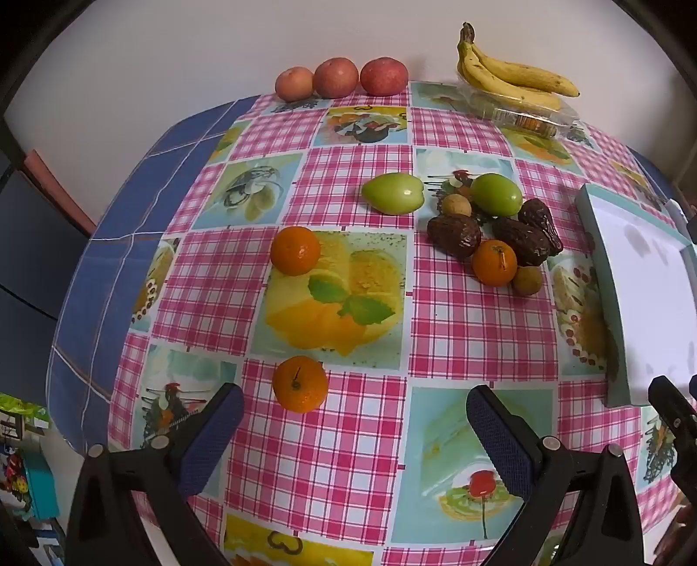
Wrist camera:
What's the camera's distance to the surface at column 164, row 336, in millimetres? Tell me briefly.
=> The z-distance from the camera to the surface at column 164, row 336 is 210 mm.
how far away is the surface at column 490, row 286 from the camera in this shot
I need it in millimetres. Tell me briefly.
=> The distance between the lens and the surface at column 490, row 286 is 192 mm.
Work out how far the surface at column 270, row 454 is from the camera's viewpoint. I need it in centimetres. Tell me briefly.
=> Measured from the camera, the surface at column 270, row 454 is 16.3 cm away.
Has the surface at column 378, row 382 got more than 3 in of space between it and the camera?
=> yes
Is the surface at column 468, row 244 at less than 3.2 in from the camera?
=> no
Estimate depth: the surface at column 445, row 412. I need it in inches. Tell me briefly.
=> The range from the camera to the surface at column 445, row 412 is 6.4 in.
